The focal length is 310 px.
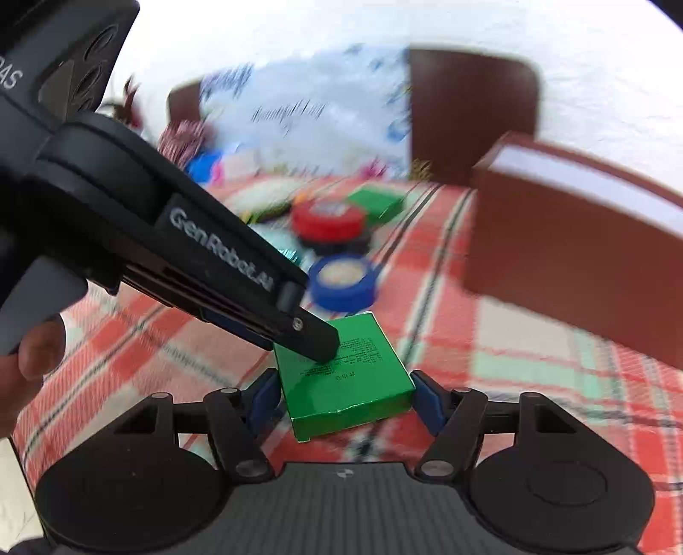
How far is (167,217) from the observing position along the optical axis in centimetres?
6.5

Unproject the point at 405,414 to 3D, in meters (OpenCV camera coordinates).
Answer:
(0.031, 0.059, 0.155)

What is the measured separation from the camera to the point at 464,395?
0.093 m

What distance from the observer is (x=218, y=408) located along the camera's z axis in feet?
0.267

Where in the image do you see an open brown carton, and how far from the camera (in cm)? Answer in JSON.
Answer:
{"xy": [576, 265], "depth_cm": 17.1}

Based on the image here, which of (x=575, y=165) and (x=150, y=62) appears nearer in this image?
(x=575, y=165)

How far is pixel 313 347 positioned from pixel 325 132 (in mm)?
507

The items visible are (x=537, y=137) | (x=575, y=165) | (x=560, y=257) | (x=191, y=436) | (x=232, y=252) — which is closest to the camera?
(x=232, y=252)

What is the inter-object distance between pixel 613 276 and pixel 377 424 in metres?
0.179

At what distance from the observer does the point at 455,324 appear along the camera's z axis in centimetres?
21.2

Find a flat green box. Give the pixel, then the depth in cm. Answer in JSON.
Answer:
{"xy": [342, 384], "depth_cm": 12.4}

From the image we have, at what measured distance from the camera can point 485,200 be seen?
0.613 feet

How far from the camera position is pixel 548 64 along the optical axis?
0.308 m

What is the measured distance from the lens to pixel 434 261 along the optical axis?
0.281 metres

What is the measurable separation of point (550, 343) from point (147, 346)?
0.950 ft

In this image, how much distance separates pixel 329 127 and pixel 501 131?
29.4 cm

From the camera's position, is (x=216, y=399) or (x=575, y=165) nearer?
(x=216, y=399)

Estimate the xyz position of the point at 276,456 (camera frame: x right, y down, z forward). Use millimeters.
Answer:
(-33, 75, 136)

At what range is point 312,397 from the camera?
0.392 ft
